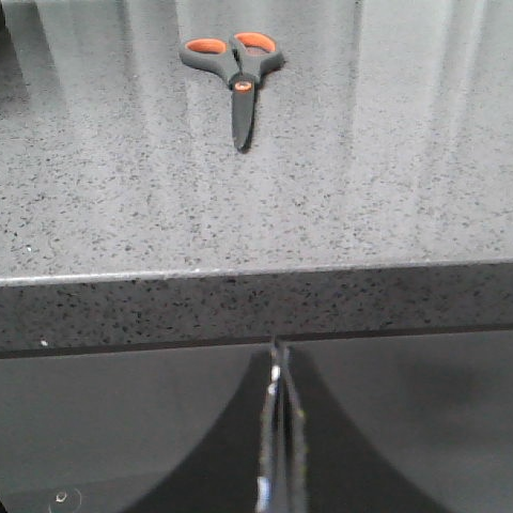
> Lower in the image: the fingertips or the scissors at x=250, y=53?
the fingertips
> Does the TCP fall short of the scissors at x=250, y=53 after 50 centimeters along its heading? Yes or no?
no
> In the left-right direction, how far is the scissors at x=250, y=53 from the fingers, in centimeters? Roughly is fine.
left: 2 centimeters
